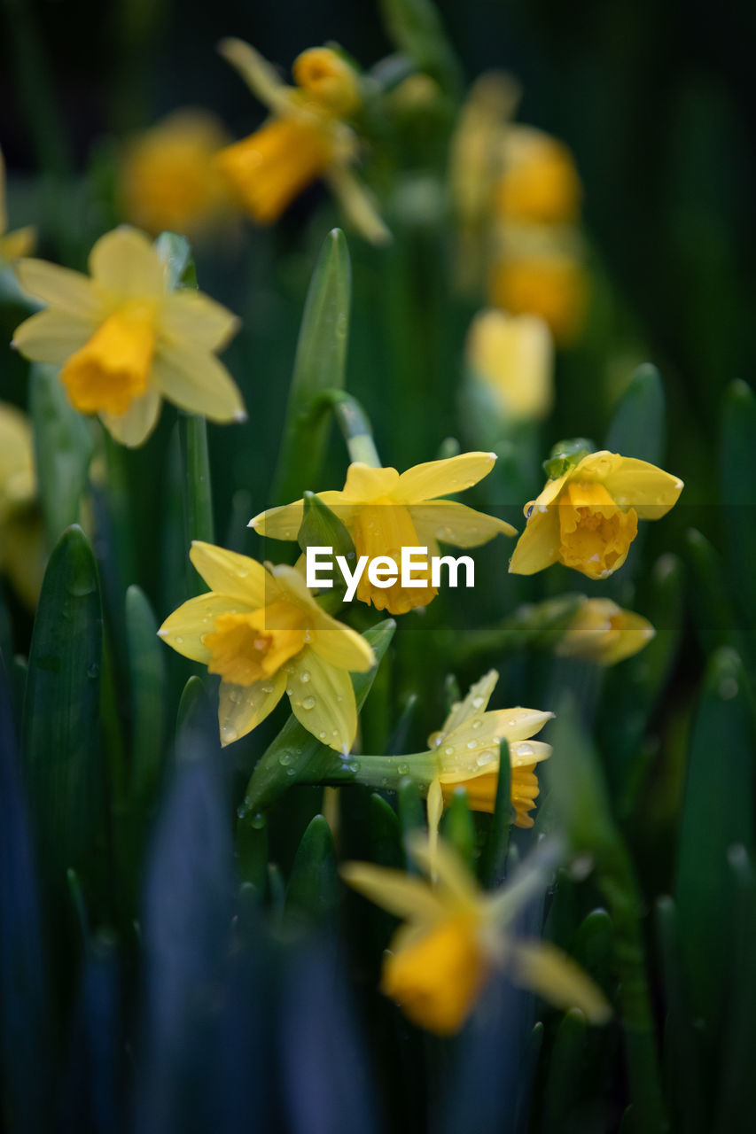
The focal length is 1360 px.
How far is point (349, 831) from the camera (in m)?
0.329
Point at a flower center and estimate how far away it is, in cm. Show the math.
Pixel: (389, 543)
Endpoints: (376, 500), (404, 614)
Apparent size = sqrt((404 - 376)^2 + (614 - 500)^2) = 117 px
Physical size ≈ 2.4 cm
Distance from the camera = focal length * physical size / apparent size = 1360 * 2.4 / 117 = 27.9 cm
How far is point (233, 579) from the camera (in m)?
0.276
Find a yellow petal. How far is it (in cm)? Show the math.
Pixel: (443, 477)
Endpoints: (392, 494), (495, 460)
Apparent size = sqrt((495 - 392)^2 + (494 - 460)^2) = 108 px
Physical size ≈ 2.2 cm
Distance from the camera = focal length * physical size / apparent size = 1360 * 2.2 / 108 = 27.7 cm
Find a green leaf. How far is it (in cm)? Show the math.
Pixel: (67, 720)
Endpoints: (64, 904), (67, 530)
Apparent size = sqrt((67 - 64)^2 + (904 - 530)^2) = 374 px
Physical size ≈ 8.3 cm
Distance from the camera = focal length * physical size / apparent size = 1360 * 8.3 / 374 = 30.2 cm
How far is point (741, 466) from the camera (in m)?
0.365
